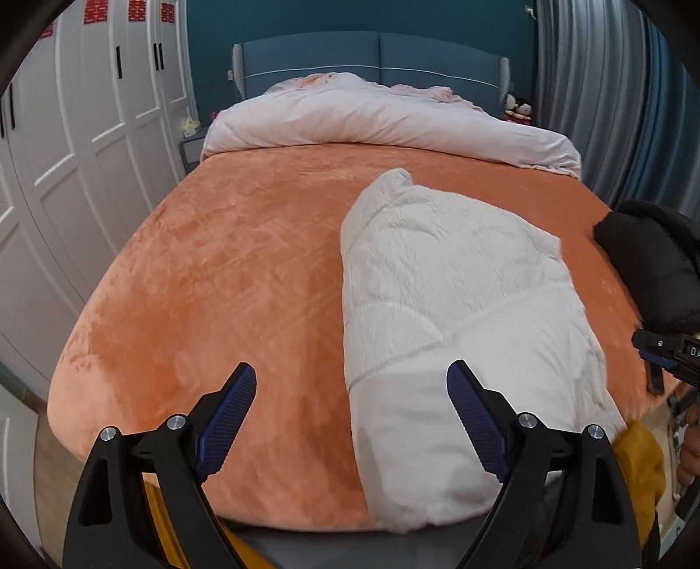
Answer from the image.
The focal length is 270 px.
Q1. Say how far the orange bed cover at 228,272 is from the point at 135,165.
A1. 1.336 m

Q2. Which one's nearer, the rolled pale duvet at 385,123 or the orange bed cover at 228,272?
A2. the orange bed cover

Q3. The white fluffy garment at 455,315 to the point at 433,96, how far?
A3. 1.545 m

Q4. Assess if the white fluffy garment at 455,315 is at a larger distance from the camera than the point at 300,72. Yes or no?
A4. no

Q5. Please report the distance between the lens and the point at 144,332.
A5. 0.326 m

